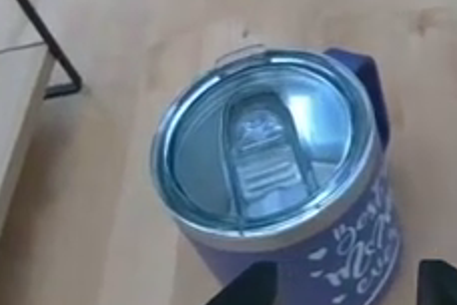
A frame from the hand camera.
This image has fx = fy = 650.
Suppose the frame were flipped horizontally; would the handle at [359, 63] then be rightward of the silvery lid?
No
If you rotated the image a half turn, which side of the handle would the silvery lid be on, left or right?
Right
